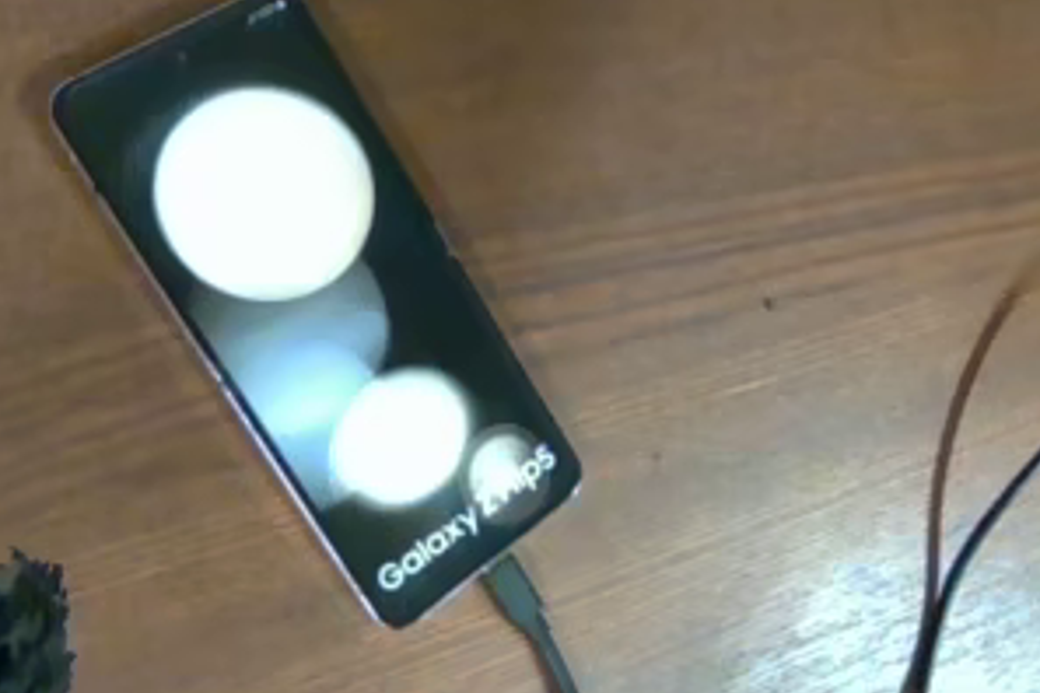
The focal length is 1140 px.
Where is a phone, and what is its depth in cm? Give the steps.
Pixel: (215, 124)
Opposite edges: (162, 36), (484, 566)
Apparent size = sqrt((484 - 162)^2 + (566 - 36)^2) = 620 px
Actual size ≈ 16.5 cm
Distance = focal length * actual size / apparent size = 1140 * 16.5 / 620 = 30.3 cm
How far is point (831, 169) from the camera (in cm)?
39.4
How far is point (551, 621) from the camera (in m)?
0.329
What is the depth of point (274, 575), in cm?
29.5
